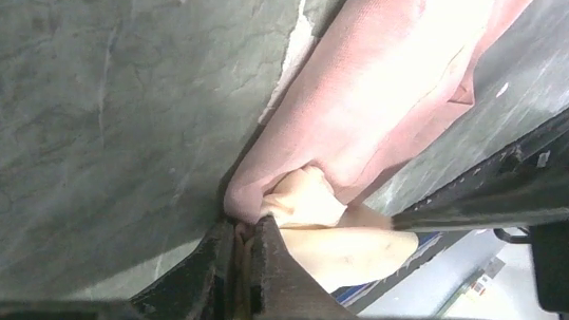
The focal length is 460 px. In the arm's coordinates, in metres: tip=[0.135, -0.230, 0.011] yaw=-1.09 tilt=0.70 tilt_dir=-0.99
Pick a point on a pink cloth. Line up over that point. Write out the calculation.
Pink cloth: at (381, 89)
Spot straight below the gripper: (237, 211)
Error right in the image ≈ 0.042 m
Error up in the image ≈ 0.040 m
Image right, in the arm's axes = (cos(yaw), sin(yaw)) = (cos(-1.09), sin(-1.09)) = (0.462, -0.887)
Image up, in the arm's axes = (-sin(yaw), cos(yaw)) = (0.887, 0.462)
Move = error right · image right + error up · image up = 0.042 · (0.462, -0.887) + 0.040 · (0.887, 0.462) = (0.055, -0.019) m
New position = tip + move = (0.135, -0.230) + (0.055, -0.019) = (0.190, -0.249) m
Distance to move = √(0.055² + (-0.019)²) = 0.058 m
Lined up already (within 0.02 m)? 0.058 ≥ 0.02, so no
